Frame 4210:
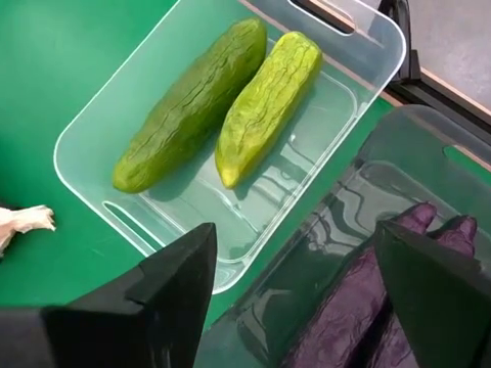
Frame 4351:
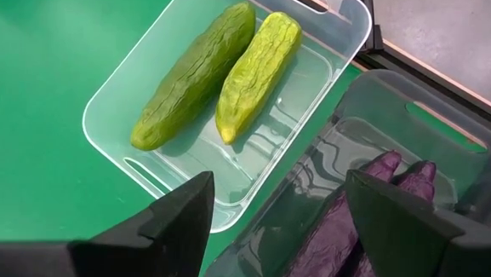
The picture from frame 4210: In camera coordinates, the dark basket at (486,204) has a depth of 205 mm.
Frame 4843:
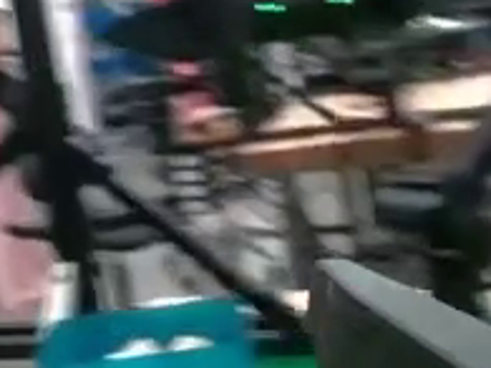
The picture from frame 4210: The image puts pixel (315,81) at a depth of 273 mm.
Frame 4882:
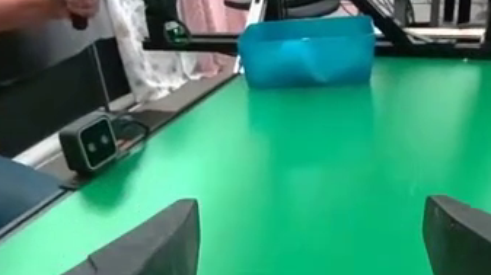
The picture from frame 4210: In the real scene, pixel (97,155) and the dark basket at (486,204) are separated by 262 mm, point to point.
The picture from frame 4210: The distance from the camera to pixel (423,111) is 176 mm.
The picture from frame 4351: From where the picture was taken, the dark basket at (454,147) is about 197 mm away.
